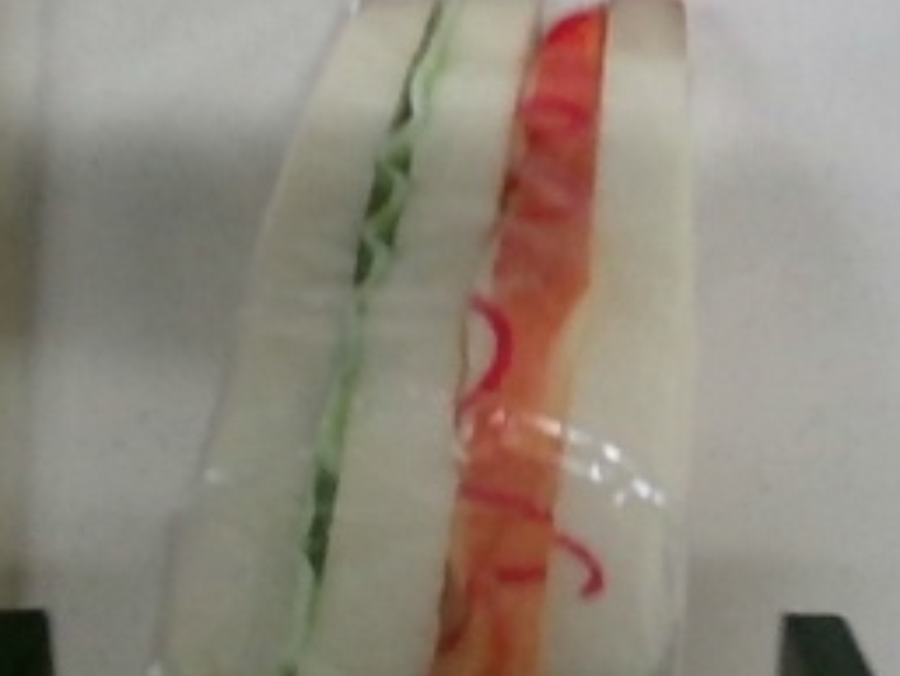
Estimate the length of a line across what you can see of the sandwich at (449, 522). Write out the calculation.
Actual size: about 5.2 cm
Endpoints: (194, 484), (682, 557)
Size in the image = sqrt((682 - 194)^2 + (557 - 484)^2) = 493 px
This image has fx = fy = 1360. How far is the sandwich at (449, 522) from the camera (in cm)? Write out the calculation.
Distance from the camera = focal length * actual size / size in the image = 1360 * 5.2 / 493 = 14.3 cm
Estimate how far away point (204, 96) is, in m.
0.201
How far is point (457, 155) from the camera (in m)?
0.176
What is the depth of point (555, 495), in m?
0.144
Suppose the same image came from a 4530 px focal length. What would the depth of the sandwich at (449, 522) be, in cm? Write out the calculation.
Distance from the camera = focal length * actual size / size in the image = 4530 * 5.2 / 493 = 47.8 cm
